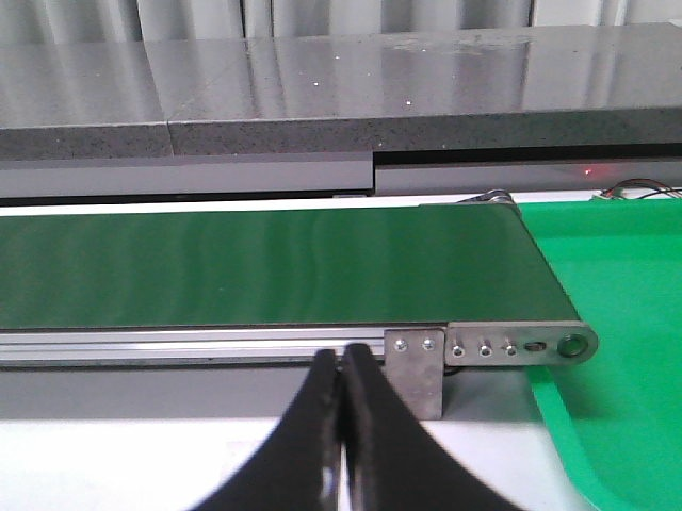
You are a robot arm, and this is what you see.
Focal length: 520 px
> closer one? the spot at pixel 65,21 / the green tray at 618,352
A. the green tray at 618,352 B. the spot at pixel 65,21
A
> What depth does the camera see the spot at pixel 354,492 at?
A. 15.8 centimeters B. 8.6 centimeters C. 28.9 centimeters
B
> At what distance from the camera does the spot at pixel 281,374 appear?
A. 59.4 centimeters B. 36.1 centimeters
B
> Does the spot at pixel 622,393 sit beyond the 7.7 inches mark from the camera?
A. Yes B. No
A
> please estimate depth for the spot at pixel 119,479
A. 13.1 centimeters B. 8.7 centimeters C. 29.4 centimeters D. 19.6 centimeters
C
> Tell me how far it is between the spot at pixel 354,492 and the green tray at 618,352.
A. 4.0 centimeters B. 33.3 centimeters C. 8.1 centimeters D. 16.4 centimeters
B
